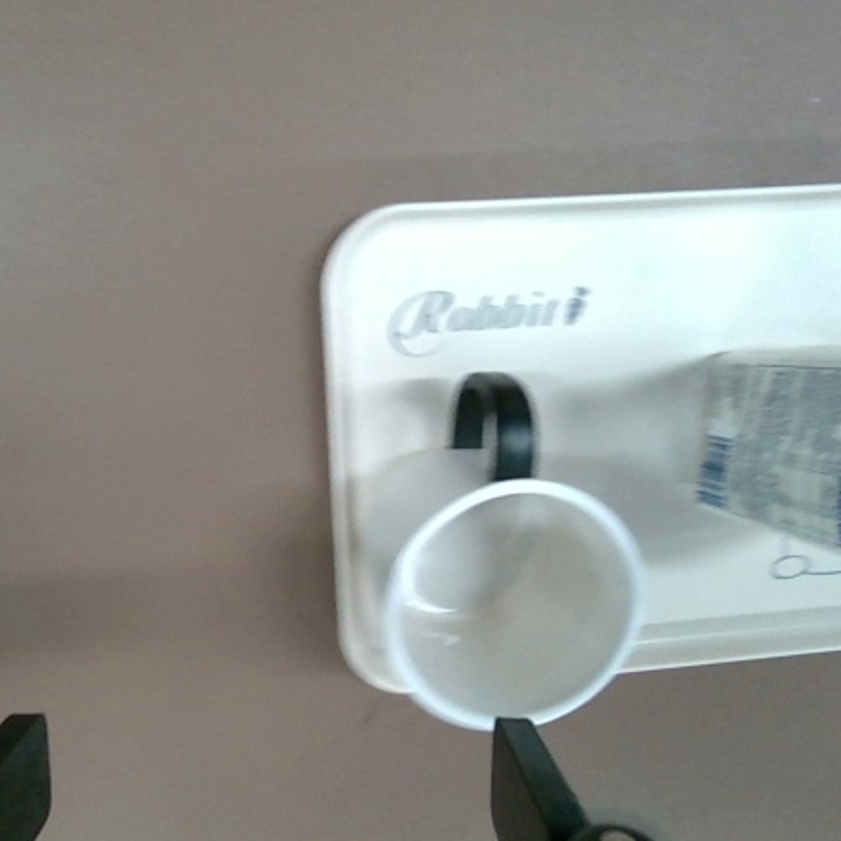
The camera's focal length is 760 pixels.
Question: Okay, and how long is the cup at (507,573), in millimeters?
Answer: about 124 mm

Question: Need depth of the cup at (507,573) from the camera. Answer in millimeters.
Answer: about 355 mm

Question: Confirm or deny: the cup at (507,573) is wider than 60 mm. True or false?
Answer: true

